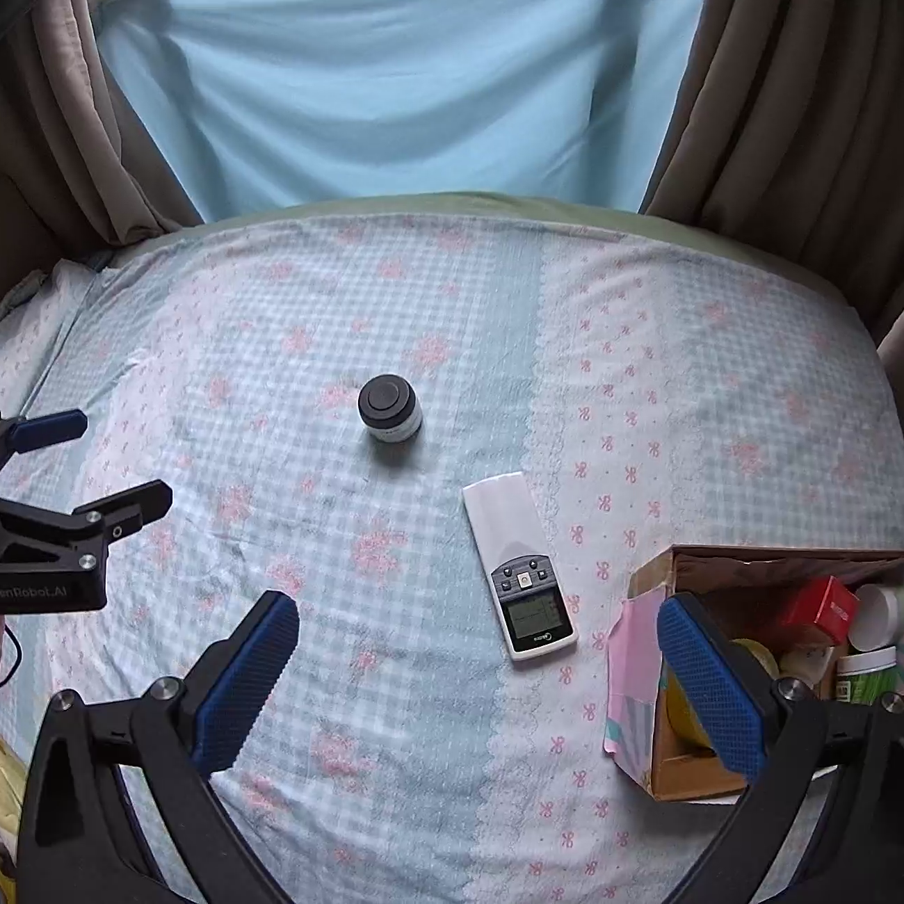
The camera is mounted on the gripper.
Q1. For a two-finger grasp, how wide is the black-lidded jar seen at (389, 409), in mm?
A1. 54 mm

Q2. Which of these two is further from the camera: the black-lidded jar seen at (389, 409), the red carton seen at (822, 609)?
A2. The black-lidded jar

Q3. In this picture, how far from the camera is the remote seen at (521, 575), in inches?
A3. 13.4 in

